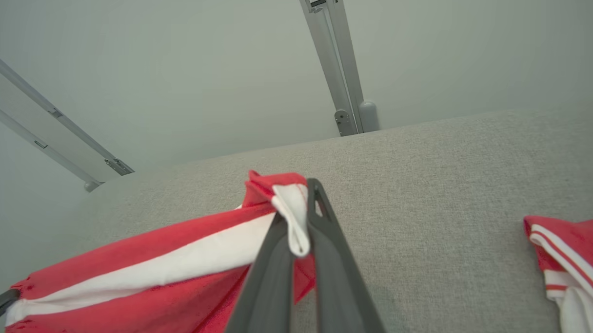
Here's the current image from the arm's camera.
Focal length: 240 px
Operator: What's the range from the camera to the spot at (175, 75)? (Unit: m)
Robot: 0.633 metres
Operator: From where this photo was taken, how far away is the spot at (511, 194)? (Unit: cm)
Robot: 20.6 centimetres
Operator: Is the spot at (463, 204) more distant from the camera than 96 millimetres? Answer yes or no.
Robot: Yes
